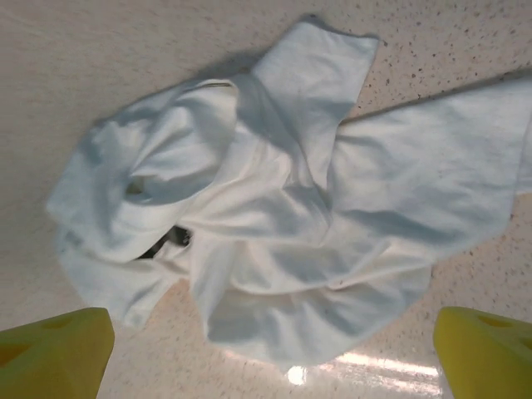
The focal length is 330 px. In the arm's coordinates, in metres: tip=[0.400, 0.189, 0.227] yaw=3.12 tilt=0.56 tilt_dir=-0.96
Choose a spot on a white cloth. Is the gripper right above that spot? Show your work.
White cloth: at (322, 222)
Spot straight below the gripper: (354, 237)
Gap right in the image ≈ -0.028 m
Gap up in the image ≈ 0.013 m
Image right, in the arm's axes = (cos(yaw), sin(yaw)) = (cos(3.12), sin(3.12)) = (-1.000, 0.022)
Image up, in the arm's axes = (-sin(yaw), cos(yaw)) = (-0.022, -1.000)
Move = gap right * image right + gap up * image up = -0.028 * (-1.000, 0.022) + 0.013 * (-0.022, -1.000) = (0.028, -0.014) m
Target = tip + move = (0.400, 0.189) + (0.028, -0.014) = (0.428, 0.175) m
Distance to move = sqrt(0.028^2 + (-0.014)^2) = 0.031 m
Lined up (within 0.02 m)? 0.031 >= 0.02, so no
